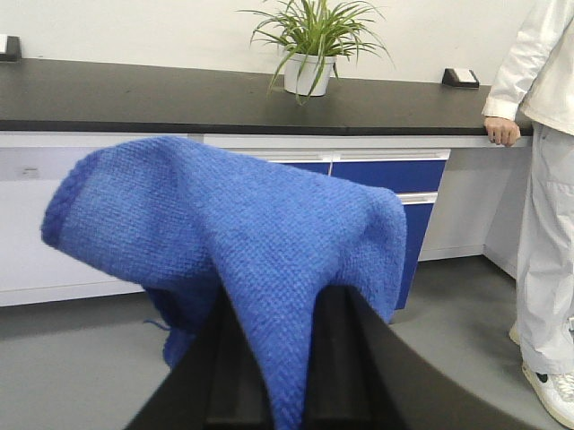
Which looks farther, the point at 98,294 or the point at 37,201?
the point at 98,294

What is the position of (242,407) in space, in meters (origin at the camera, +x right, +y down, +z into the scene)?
(-0.007, 0.035, 0.075)

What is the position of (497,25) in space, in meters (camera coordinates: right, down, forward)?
(0.965, -0.807, 2.062)

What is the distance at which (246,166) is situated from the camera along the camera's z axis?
4.72 inches

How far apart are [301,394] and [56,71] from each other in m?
1.569

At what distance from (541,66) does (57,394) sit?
1.610 meters

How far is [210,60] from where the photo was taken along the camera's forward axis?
1746 mm

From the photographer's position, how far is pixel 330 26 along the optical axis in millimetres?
1429

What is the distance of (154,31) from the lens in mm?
1634

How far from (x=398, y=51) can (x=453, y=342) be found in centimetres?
122.9

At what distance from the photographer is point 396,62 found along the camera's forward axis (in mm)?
1991

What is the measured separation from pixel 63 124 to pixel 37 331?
0.825m

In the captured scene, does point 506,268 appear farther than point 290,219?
Yes

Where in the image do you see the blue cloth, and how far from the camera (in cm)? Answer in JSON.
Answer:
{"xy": [225, 233], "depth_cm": 10.1}

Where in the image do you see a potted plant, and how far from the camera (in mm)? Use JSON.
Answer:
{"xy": [309, 46], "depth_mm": 1419}

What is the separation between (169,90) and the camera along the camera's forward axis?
4.427 feet

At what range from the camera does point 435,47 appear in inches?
79.34

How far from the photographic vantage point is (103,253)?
0.370 ft

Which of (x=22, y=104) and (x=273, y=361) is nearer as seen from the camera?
(x=273, y=361)
